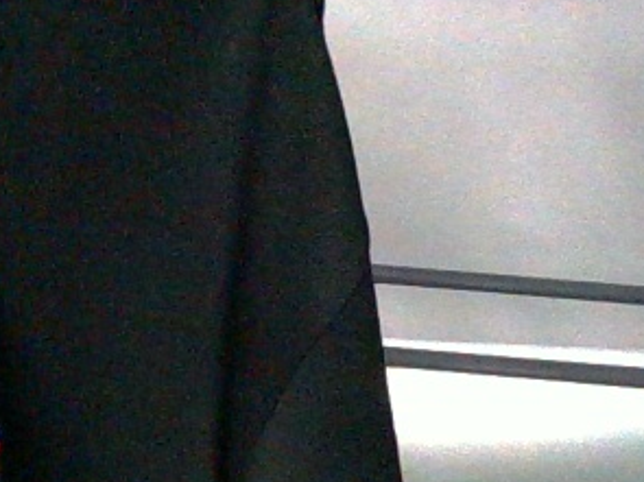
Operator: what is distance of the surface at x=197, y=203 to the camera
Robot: about 259 millimeters
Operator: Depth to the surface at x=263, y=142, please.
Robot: about 256 millimeters
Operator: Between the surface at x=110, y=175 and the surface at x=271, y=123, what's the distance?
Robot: about 50 millimeters
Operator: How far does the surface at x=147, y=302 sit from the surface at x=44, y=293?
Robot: about 32 millimeters
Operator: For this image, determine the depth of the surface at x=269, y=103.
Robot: about 251 millimeters
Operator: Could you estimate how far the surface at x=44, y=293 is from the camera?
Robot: about 264 millimeters
